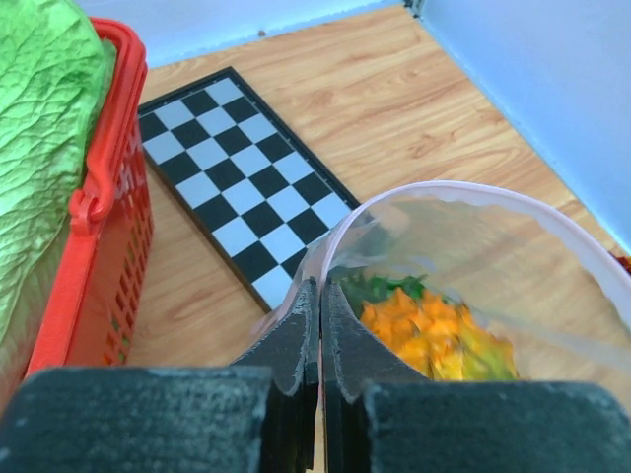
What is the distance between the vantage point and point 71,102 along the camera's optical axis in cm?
22.7

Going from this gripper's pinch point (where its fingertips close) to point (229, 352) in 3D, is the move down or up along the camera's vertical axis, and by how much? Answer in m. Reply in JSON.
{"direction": "down", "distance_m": 0.100}

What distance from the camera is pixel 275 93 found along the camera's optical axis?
1.991ft

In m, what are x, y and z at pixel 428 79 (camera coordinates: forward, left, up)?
(0.663, -0.177, 0.246)

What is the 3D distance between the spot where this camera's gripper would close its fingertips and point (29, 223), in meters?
0.17

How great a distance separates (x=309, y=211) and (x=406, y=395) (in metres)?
0.45

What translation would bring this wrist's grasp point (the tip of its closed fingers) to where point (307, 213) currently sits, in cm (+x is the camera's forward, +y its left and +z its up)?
(33.1, 1.2, 4.5)

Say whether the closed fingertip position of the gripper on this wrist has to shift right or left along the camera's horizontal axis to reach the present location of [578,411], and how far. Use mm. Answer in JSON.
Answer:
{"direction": "right", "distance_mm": 18}

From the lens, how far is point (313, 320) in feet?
0.35

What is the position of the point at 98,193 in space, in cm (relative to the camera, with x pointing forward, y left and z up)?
(23.5, 11.9, 2.3)

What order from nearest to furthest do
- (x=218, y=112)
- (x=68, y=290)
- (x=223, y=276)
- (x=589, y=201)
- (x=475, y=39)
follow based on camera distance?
(x=68, y=290)
(x=223, y=276)
(x=218, y=112)
(x=589, y=201)
(x=475, y=39)

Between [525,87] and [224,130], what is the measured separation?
0.48m

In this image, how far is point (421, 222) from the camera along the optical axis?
0.595 feet

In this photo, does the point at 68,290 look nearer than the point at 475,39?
Yes

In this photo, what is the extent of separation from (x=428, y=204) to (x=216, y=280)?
13.43 inches

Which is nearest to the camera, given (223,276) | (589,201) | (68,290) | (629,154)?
(68,290)

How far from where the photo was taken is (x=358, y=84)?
63.6 centimetres

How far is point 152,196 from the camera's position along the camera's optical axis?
504 mm

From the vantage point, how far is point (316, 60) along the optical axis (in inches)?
25.51

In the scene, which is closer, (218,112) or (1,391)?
(1,391)

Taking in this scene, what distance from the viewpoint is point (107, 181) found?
0.776 feet

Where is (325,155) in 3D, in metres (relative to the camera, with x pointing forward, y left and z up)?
(0.568, -0.014, 0.108)

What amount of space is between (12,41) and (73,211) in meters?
0.09

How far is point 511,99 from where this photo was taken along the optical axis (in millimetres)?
701

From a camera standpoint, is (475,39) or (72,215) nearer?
(72,215)

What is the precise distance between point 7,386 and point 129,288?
6.33 inches

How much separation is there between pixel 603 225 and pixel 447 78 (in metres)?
0.34
